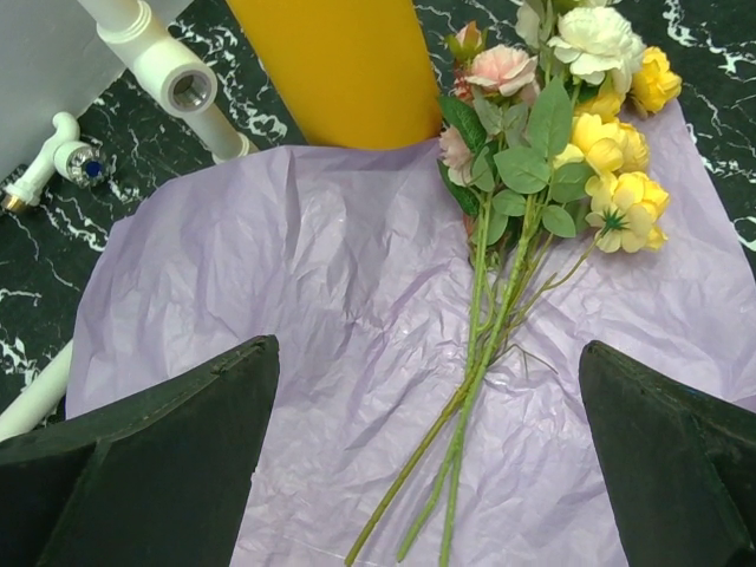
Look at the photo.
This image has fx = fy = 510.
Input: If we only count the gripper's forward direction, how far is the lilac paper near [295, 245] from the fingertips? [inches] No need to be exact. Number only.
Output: 8
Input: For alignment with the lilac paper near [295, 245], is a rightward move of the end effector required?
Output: No
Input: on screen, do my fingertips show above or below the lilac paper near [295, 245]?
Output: Below
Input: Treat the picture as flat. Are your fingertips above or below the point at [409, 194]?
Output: Below
